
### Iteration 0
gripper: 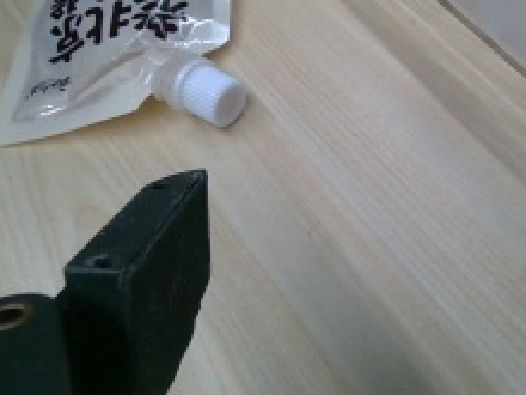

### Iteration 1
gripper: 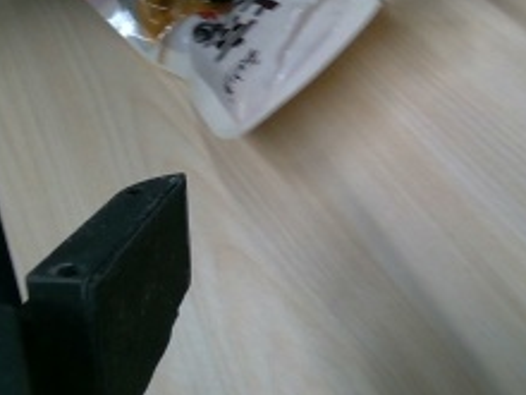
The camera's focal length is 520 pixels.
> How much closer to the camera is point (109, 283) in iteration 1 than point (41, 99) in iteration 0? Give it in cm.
14.0
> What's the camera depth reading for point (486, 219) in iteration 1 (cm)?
13.6
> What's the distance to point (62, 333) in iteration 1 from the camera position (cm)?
6.7
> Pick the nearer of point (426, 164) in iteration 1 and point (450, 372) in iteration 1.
point (450, 372) in iteration 1
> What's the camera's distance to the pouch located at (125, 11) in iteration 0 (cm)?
20.6
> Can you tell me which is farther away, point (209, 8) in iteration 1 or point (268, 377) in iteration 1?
point (209, 8) in iteration 1
